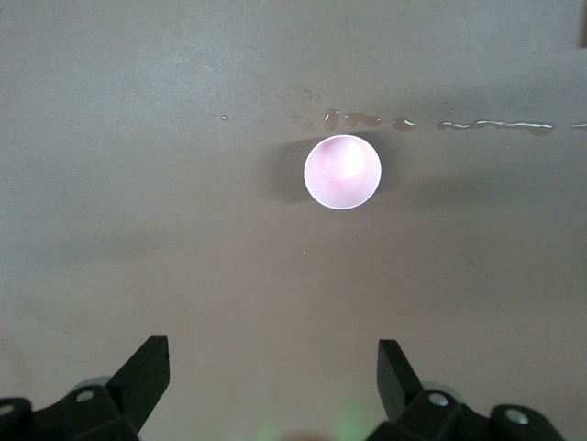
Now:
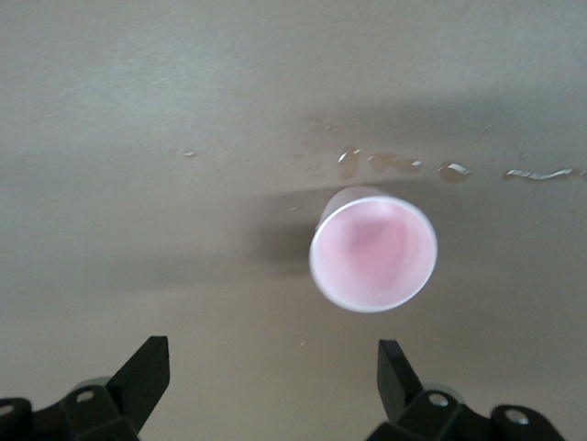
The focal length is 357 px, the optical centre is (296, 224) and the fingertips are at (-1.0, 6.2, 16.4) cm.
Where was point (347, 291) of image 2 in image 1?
[329, 200]
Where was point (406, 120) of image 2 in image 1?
[369, 89]
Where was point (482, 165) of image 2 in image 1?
[423, 119]
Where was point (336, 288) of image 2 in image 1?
[323, 200]
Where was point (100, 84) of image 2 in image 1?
[165, 72]
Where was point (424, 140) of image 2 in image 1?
[382, 102]
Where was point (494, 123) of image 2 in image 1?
[429, 89]
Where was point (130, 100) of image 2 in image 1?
[184, 82]
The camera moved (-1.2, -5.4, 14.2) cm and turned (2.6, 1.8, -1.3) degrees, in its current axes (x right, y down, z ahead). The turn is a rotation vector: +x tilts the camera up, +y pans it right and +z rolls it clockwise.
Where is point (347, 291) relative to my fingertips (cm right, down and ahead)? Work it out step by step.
In image 1: (329, 200)
Lens distortion: small
Without the rotation = (329, 200) rotated by (-2.6, -1.8, 1.3) degrees = (318, 217)
Disparity in y = 217 - 291 = -74 px
Pixels from centre = 217 - 224 = -7 px
Depth = (focal length × move down - pixels from centre × move ahead) / disparity = (357 × (-5.4) - (-7) × 14.2) / (-74) = (-1927.8 - (-99.4)) / (-74) = -1828.4 / (-74) = 24.7 cm
Right of the camera = (x - centre x) × depth / focal length = (347 - 296) × 24.7 / 357 = 3.5 cm
Down from the camera = (y - centre y) × depth / focal length = (291 - 224) × 24.7 / 357 = 4.6 cm
Offset = (right, down, depth) - fingertips = (3.5, 4.6, 24.7) - (-1.0, 6.2, 16.4) = (4.5, -1.6, 8.3) cm
Would the fingertips close on that exact spot? no
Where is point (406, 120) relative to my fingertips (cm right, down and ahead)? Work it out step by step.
In image 1: (369, 89)
Lens distortion: small
Without the rotation = (369, 89) rotated by (-2.6, -1.8, 1.3) degrees = (359, 109)
Disparity in x = 359 - 406 = -47 px
Pixels from centre = 359 - 296 = 63 px
Depth = (focal length × move right - pixels from centre × move ahead) / disparity = (357 × (-1.2) - 63 × 14.2) / (-47) = (-428.4 - 894.6) / (-47) = -1323 / (-47) = 28.1 cm
Right of the camera = (x - centre x) × depth / focal length = (406 - 296) × 28.1 / 357 = 8.7 cm
Down from the camera = (y - centre y) × depth / focal length = (120 - 224) × 28.1 / 357 = -8.2 cm
Offset = (right, down, depth) - fingertips = (8.7, -8.2, 28.1) - (-1.0, 6.2, 16.4) = (9.7, -14.4, 11.7) cm
Would the fingertips close on that exact spot? no
